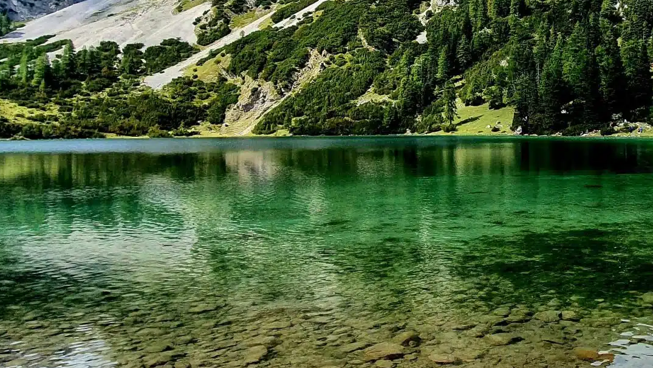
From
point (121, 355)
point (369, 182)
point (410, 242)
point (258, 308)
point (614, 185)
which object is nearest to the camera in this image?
point (121, 355)

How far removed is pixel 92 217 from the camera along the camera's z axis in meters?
51.4

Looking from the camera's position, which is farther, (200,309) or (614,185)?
(614,185)

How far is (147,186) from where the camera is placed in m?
73.4

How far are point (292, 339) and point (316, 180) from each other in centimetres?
5329

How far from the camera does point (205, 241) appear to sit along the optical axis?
39.9m

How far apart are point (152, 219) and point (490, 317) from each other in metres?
32.1

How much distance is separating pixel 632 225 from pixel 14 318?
1169 inches

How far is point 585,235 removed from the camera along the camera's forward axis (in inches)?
1389

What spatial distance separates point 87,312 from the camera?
2585 centimetres

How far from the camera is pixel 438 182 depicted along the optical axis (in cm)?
6669

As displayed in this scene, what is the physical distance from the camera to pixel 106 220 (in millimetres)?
49596

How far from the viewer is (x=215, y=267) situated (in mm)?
32455

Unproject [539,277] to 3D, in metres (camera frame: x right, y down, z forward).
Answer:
(8.50, 3.77, 26.60)

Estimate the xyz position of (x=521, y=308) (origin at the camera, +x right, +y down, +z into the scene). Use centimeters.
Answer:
(651, 415, 2243)

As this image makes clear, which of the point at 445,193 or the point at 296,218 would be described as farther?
the point at 445,193

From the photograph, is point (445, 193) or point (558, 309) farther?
point (445, 193)

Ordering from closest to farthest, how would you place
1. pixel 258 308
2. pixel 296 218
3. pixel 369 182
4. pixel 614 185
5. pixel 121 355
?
1. pixel 121 355
2. pixel 258 308
3. pixel 296 218
4. pixel 614 185
5. pixel 369 182

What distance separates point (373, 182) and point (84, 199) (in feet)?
82.3

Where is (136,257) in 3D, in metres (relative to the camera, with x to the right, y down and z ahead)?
(-8.50, 3.36, 35.80)

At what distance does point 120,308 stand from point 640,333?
17413mm

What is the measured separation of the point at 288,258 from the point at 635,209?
24.1 meters

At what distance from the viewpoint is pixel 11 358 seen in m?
21.4
